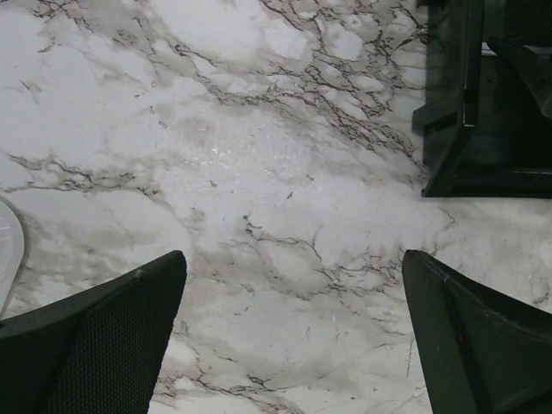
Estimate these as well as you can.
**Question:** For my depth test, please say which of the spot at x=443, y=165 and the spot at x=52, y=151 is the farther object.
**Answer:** The spot at x=52, y=151 is the farther one.

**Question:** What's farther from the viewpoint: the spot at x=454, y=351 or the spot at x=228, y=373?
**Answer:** I'd go with the spot at x=228, y=373.

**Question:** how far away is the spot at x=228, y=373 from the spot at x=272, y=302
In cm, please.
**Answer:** Somewhere around 6 cm.

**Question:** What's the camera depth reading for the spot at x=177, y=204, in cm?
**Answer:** I'd say 27 cm.

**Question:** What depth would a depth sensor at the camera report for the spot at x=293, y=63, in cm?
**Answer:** Depth: 27 cm.

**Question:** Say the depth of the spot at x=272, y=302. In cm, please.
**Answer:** It's roughly 28 cm from the lens.

